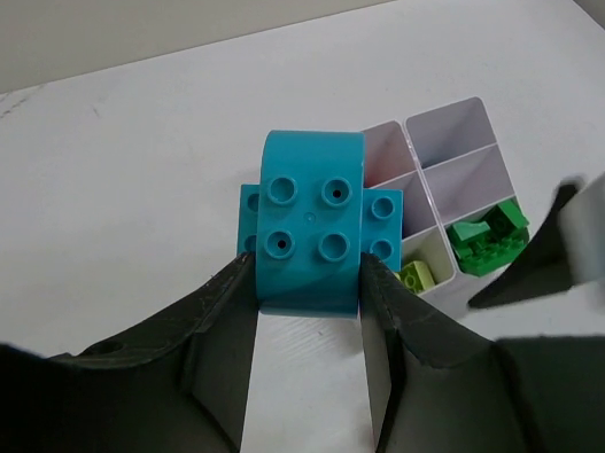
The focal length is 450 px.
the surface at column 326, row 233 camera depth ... 131 mm
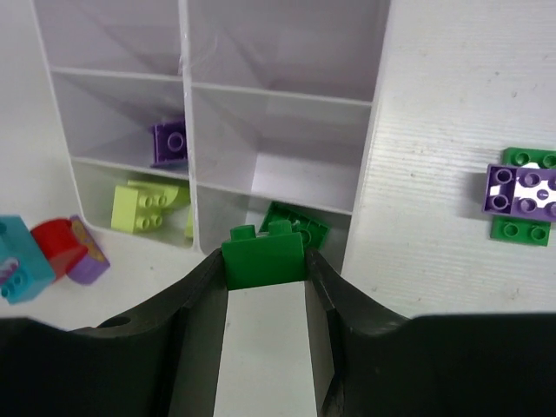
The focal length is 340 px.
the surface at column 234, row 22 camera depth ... 189 mm
